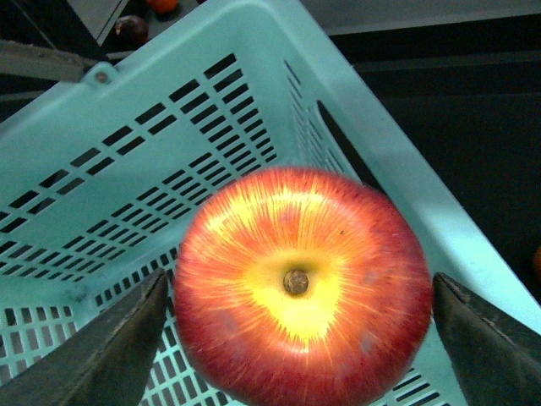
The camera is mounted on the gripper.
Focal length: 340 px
Is the point at (301, 41) more distant from the camera than 300 millimeters? Yes or no?
No.
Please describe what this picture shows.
The picture shows a round, shiny red fruit with a yellow center held close to the camera between dark gripper fingers, above a pale green perforated basket.
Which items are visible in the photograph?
A red and yellow fruit, a pale green basket, dark gripper fingers, a small dark purple fruit and some orange objects are visible.
Are the camera and the point at (51, 122) more than 80 millimeters apart? Yes or no?
Yes.
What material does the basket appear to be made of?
The basket appears to be made of plastic.
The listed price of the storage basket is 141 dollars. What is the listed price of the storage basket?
141 dollars
